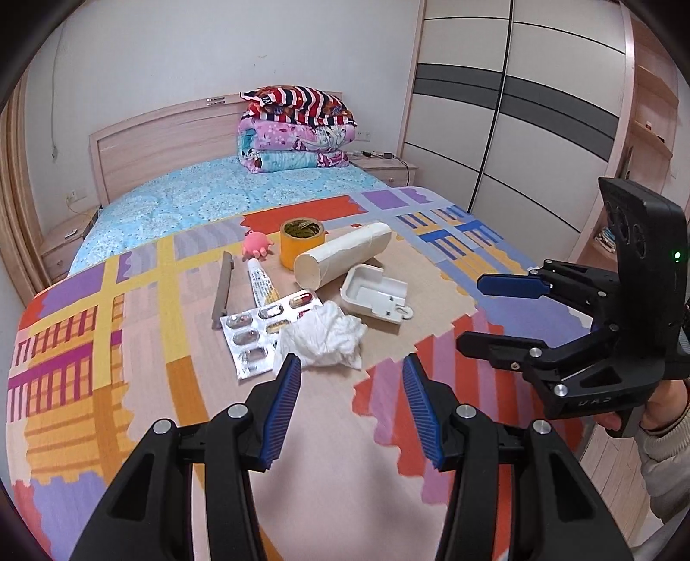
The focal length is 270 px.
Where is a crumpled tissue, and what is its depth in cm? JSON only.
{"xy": [321, 338], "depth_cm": 18.7}
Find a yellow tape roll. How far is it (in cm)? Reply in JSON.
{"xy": [302, 241], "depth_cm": 25.4}
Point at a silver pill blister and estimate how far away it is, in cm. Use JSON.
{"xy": [258, 332], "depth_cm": 20.9}
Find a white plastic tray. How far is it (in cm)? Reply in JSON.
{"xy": [374, 293], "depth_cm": 26.4}
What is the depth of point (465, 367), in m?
0.216
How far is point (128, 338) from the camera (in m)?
0.183
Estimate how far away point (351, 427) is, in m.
0.170
